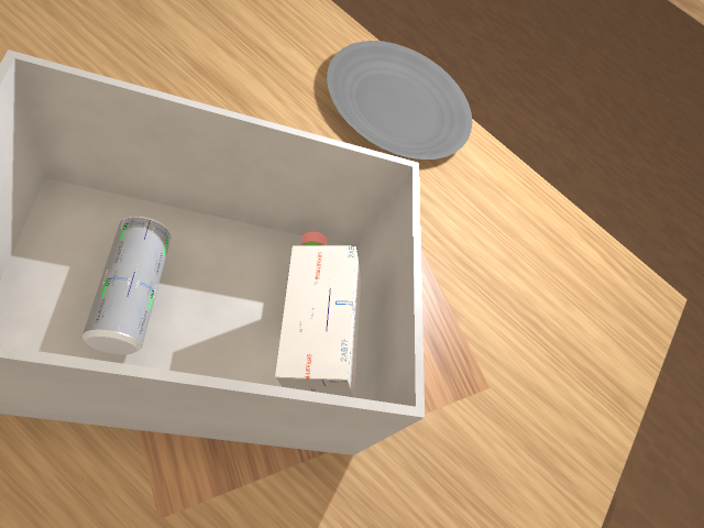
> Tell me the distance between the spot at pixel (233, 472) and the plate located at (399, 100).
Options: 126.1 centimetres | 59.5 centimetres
59.5 centimetres
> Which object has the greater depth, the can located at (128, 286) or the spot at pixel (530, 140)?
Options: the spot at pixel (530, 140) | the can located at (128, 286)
the spot at pixel (530, 140)
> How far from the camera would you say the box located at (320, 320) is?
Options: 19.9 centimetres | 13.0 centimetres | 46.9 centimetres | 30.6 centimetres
46.9 centimetres
